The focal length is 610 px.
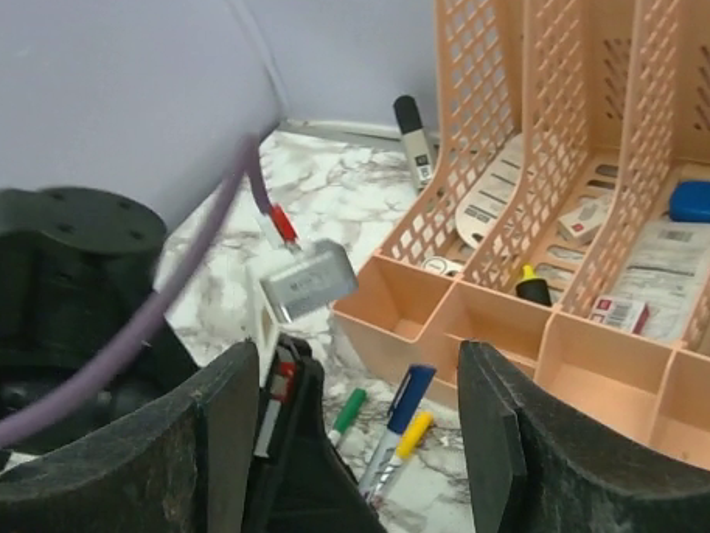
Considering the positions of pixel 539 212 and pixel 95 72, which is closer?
pixel 539 212

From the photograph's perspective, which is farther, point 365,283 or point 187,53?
point 187,53

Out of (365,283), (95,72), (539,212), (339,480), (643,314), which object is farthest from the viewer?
(95,72)

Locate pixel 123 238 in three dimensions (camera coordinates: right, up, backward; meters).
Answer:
(-0.092, 0.011, -0.249)

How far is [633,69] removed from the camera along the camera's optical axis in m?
0.407

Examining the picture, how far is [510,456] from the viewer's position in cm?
9.0

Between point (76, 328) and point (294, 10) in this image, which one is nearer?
point (76, 328)

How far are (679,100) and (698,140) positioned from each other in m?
0.045

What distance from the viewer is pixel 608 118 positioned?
1.895 ft

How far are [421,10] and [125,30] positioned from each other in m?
0.338

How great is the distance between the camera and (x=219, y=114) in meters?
0.831

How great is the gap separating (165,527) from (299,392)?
210 millimetres

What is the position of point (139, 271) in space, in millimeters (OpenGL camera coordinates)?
(-86, -2, -250)

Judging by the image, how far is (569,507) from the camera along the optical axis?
0.217 ft

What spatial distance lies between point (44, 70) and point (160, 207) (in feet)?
0.680

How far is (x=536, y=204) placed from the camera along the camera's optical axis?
1.796ft

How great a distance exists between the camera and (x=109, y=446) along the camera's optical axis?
0.085 m

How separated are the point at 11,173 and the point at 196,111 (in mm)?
237

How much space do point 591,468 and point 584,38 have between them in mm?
537

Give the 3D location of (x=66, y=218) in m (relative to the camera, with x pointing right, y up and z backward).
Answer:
(-0.113, 0.019, -0.246)

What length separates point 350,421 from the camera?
1.668ft

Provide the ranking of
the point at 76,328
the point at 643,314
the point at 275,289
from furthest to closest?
the point at 643,314 → the point at 275,289 → the point at 76,328

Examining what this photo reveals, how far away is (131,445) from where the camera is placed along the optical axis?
85 millimetres
